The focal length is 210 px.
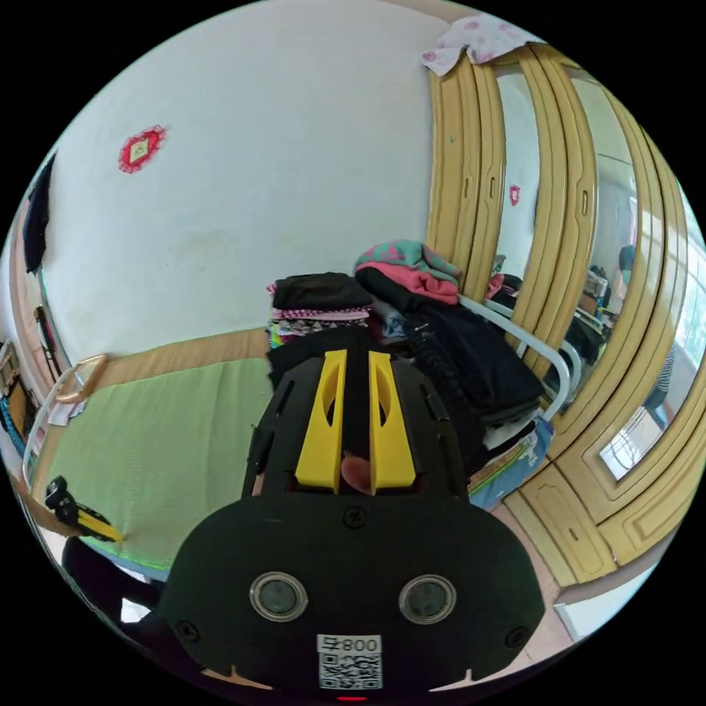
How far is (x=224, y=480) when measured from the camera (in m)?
0.456

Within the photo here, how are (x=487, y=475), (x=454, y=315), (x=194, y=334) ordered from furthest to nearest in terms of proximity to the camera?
1. (x=194, y=334)
2. (x=454, y=315)
3. (x=487, y=475)

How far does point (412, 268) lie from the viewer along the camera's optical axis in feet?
2.297

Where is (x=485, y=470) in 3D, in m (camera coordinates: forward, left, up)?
(0.425, -0.325, -0.281)

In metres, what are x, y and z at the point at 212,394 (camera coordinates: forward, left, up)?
(0.664, 0.548, -0.130)

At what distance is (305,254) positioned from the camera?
2.993 feet

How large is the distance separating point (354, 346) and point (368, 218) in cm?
79.1

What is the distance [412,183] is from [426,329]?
0.879m

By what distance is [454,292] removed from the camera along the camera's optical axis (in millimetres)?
765

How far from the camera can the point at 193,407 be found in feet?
2.004

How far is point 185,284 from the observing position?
2.542ft

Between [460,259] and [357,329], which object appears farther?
[460,259]

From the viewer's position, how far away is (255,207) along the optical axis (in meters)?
0.708

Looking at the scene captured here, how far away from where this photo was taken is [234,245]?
0.773 metres

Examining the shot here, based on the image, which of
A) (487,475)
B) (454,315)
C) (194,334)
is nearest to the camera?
(487,475)

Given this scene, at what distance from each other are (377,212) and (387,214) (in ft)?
0.191

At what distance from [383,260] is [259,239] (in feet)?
1.900

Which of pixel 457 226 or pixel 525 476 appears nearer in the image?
pixel 525 476

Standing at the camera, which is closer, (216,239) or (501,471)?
(501,471)

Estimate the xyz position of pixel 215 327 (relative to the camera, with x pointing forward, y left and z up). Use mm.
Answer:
(961, 766, 175)

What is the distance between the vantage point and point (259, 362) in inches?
32.22

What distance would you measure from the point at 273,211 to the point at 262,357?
0.668 meters

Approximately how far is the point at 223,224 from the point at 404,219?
90.4 cm
